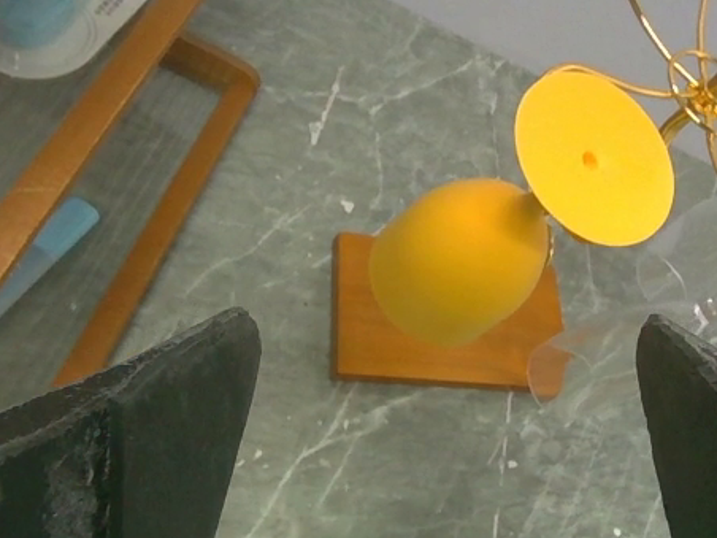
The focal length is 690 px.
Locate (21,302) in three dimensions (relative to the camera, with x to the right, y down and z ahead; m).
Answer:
(-0.211, 0.020, 0.477)

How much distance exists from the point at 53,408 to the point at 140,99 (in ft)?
1.694

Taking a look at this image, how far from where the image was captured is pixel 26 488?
0.260 feet

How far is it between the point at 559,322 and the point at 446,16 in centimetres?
36.7

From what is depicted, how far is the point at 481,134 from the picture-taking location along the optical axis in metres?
0.699

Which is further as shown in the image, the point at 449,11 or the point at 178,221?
the point at 449,11

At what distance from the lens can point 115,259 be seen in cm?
50.8

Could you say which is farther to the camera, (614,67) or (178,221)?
(614,67)

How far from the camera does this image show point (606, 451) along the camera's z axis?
591mm

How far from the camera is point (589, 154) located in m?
0.261

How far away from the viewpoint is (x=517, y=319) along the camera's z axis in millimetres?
592

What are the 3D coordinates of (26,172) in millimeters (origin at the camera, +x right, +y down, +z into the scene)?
(-159, -48, 361)

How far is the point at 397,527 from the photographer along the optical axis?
0.507 metres

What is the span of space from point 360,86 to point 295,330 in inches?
10.29

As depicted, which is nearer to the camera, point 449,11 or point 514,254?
point 514,254

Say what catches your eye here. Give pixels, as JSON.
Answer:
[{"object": "orange glass", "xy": [462, 259]}, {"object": "rack", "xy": [700, 76]}]

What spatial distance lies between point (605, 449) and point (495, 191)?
1.211ft

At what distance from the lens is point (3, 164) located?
508 mm
